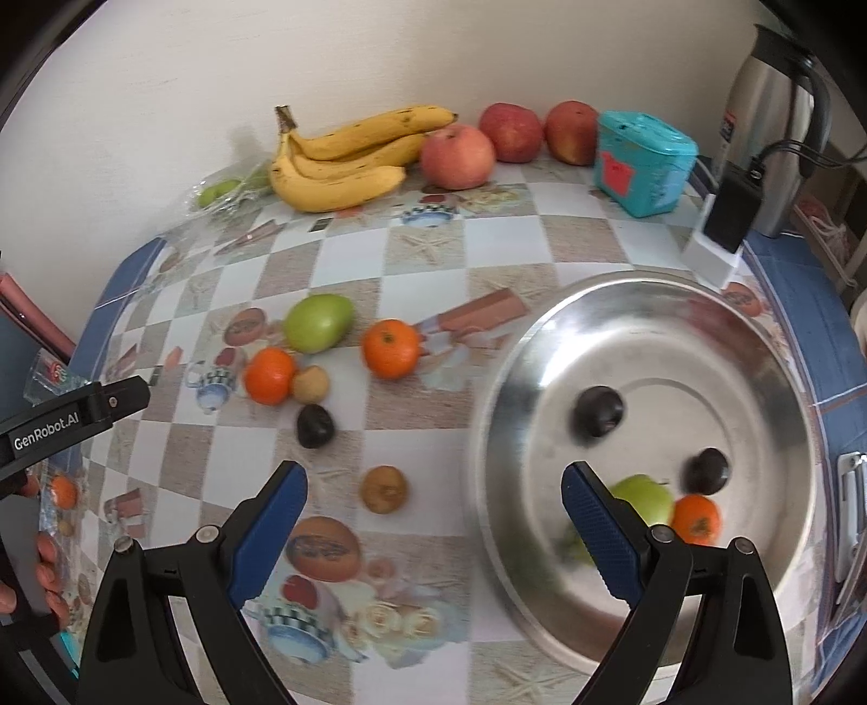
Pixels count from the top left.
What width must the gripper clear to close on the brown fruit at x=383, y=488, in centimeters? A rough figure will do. 3cm
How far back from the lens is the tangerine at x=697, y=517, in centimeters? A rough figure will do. 11cm
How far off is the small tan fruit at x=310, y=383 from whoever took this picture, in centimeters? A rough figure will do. 20cm
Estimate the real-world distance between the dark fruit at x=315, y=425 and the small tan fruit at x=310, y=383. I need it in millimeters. 29mm
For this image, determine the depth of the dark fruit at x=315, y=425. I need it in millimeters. 185mm
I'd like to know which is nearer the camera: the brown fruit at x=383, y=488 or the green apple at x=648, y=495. the green apple
